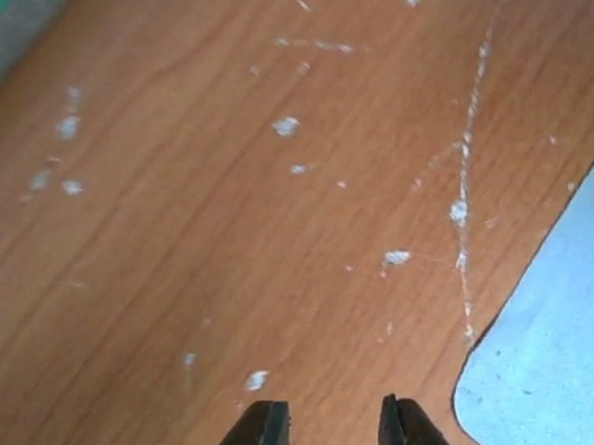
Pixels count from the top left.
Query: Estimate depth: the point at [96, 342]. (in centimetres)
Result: approximately 16.3 cm
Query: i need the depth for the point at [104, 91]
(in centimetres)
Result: approximately 17.3 cm
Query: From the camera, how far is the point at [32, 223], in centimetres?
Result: approximately 16.8 cm
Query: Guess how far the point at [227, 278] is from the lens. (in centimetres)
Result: approximately 16.5 cm
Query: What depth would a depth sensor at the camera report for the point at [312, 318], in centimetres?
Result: approximately 16.3 cm
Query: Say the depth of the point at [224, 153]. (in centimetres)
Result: approximately 17.0 cm
